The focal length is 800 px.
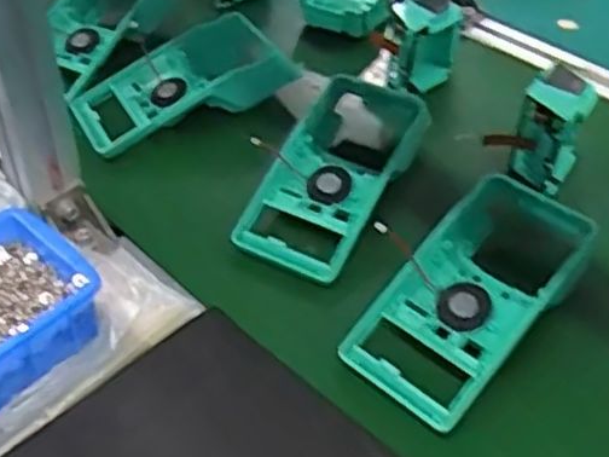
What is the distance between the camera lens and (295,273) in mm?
553

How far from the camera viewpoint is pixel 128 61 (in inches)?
27.45

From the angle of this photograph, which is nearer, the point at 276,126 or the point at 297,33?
the point at 276,126

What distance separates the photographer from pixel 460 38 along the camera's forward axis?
28.51 inches

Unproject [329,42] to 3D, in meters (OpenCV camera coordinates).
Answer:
(0.024, -0.182, 0.785)

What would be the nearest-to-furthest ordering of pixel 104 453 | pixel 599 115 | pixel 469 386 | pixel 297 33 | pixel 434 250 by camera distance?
pixel 104 453 < pixel 469 386 < pixel 434 250 < pixel 599 115 < pixel 297 33

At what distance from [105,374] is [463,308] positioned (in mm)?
226

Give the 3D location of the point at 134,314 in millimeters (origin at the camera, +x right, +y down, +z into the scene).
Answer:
(-108, 55, 509)

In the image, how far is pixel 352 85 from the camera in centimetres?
64.6

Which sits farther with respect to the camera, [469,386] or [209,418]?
[469,386]

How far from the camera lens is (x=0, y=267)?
511mm

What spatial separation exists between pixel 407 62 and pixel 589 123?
0.155 meters

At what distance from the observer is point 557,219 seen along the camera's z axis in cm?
59.8

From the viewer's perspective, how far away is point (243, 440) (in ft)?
1.418

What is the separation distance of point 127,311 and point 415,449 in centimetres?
19.3

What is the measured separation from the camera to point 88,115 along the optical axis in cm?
65.4

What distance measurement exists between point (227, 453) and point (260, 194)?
0.217 meters

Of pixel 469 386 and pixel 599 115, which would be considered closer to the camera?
pixel 469 386

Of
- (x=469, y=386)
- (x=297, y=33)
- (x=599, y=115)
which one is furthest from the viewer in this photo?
(x=297, y=33)

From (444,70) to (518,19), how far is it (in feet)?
0.466

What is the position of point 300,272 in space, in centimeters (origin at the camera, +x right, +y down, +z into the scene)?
(-0.3, 3.0, 55.2)

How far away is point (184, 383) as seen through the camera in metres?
0.458

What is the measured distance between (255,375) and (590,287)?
0.254 m
